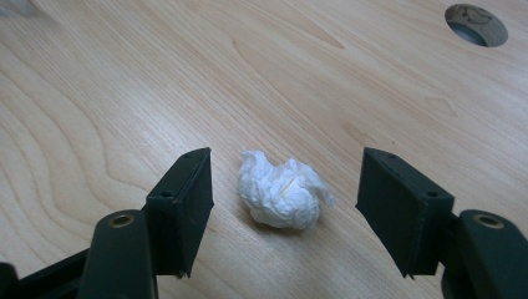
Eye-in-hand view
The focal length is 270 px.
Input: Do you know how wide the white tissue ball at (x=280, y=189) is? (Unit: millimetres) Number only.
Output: 42
